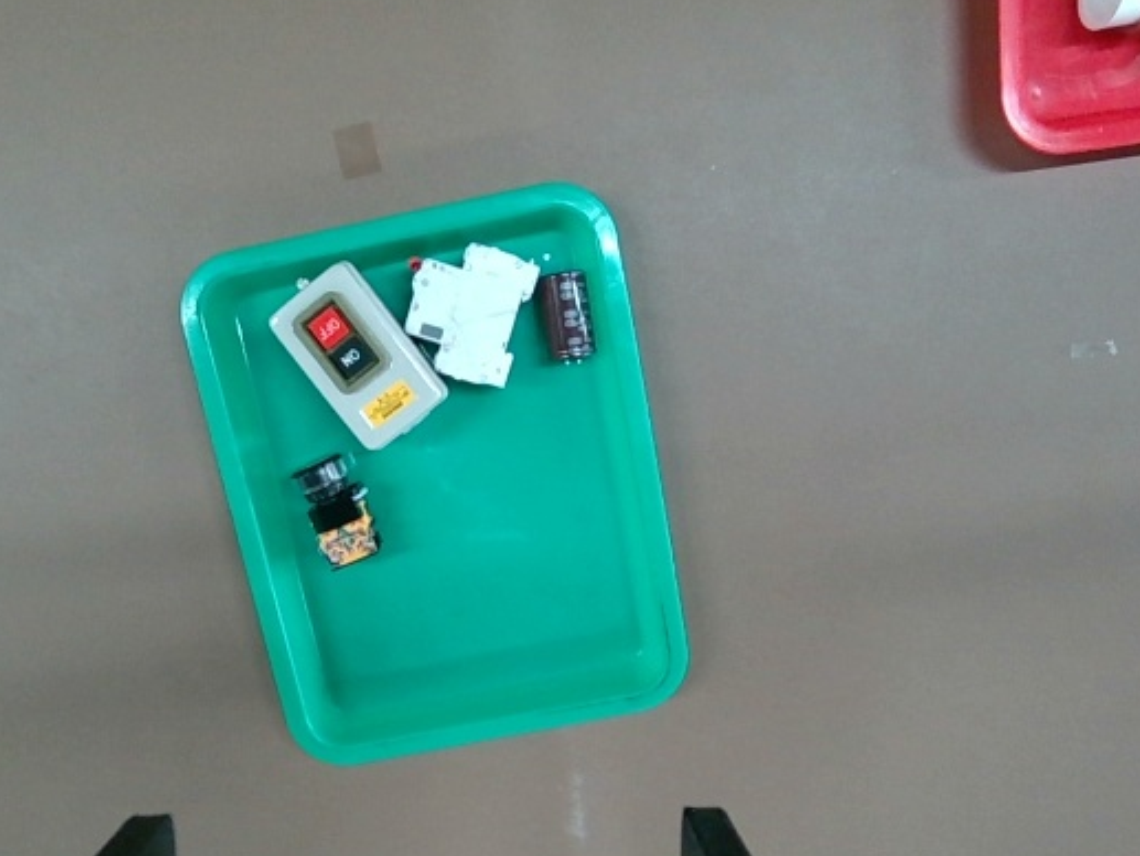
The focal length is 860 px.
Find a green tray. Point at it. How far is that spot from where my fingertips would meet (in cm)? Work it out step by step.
Where the fingertips would meet: at (434, 826), depth ≈ 16.4 cm
Green tray: at (517, 603), depth ≈ 56.7 cm
Ahead = object depth - fingertip depth = 56.7 - 16.4 = 40.3 cm
Right of the fingertips ≈ 3.0 cm
Down from the fingertips ≈ 0.4 cm
Distance = sqrt(ahead^2 + right^2 + down^2) = sqrt(40.3^2 + 3.0^2 + 0.4^2) = 40.4 cm
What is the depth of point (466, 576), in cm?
56.3
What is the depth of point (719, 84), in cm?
50.5
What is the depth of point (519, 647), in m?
0.573
